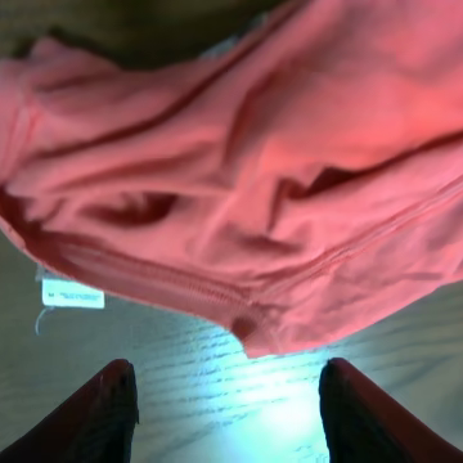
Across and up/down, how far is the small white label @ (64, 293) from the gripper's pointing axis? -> 0.09 m to the left and 0.06 m down
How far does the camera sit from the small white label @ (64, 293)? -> approximately 0.22 m
